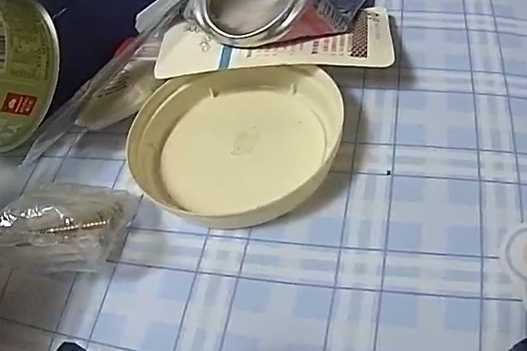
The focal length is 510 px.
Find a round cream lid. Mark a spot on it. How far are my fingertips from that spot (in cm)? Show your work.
Where the fingertips would meet: pixel (307, 346), depth ≈ 12.9 cm
Round cream lid: pixel (236, 145), depth ≈ 21.8 cm
Ahead = object depth - fingertip depth = 21.8 - 12.9 = 8.9 cm
Right of the fingertips ≈ -2.9 cm
Down from the fingertips ≈ -6.2 cm
Straight-line distance = √(ahead² + right² + down²) = √(8.9² + (-2.9)² + (-6.2)²) = 11.2 cm
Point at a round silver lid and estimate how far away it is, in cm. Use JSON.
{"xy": [249, 3], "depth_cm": 21.9}
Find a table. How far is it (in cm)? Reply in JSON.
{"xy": [467, 72], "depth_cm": 23.1}
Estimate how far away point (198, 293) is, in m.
0.181
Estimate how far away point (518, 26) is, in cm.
24.9
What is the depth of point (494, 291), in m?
0.168
